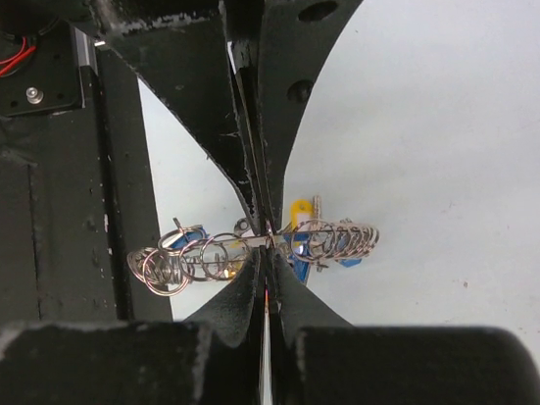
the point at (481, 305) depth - 32 cm
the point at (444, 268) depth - 33 cm
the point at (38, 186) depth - 33 cm
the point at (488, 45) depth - 38 cm
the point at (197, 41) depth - 8 cm
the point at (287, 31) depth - 9 cm
